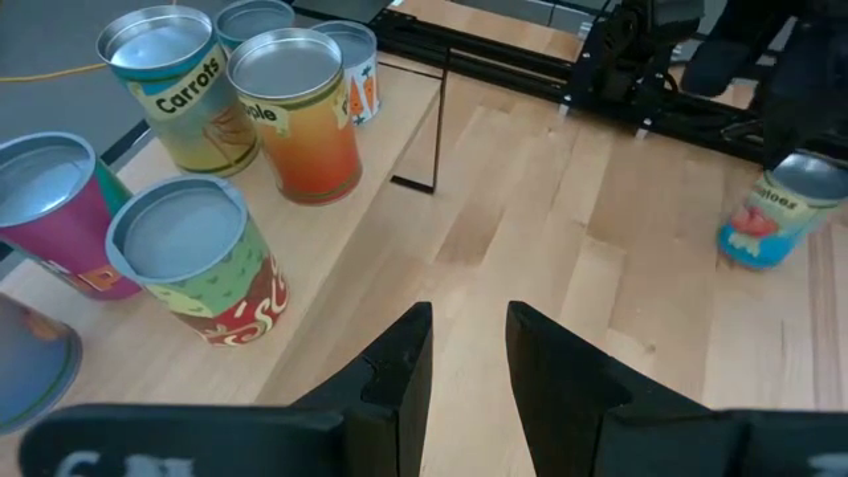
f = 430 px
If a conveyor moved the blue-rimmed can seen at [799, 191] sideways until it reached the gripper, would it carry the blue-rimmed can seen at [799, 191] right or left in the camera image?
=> left
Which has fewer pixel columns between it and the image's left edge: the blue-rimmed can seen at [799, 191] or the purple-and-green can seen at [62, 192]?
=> the purple-and-green can
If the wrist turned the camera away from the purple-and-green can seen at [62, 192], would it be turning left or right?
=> right
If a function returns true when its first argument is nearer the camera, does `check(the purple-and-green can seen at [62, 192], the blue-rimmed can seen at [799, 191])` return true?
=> yes
